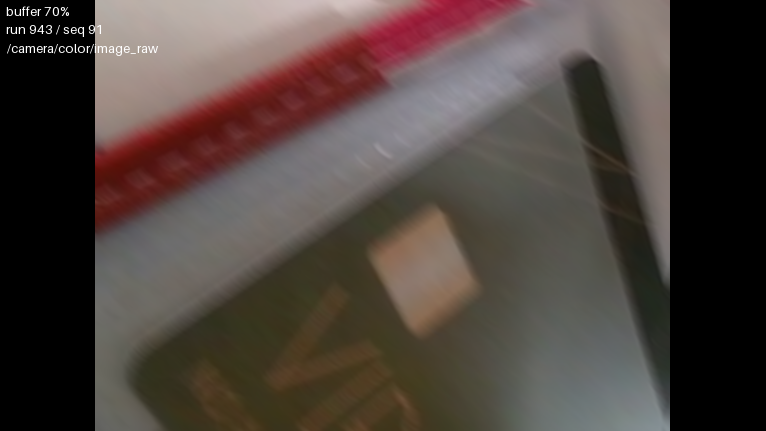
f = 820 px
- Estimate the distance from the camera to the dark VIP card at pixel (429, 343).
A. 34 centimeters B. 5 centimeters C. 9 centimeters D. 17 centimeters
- C
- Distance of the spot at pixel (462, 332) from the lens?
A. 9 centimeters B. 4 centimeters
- A
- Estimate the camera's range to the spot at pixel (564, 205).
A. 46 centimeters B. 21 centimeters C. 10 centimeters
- C
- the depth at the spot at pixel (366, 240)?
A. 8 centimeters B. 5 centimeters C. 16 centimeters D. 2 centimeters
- A
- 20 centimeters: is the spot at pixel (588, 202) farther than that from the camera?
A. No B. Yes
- A
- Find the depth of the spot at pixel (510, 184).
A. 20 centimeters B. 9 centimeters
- B
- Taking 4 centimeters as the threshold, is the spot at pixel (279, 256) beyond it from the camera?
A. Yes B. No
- A
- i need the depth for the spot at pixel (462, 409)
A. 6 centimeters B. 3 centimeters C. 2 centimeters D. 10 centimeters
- D
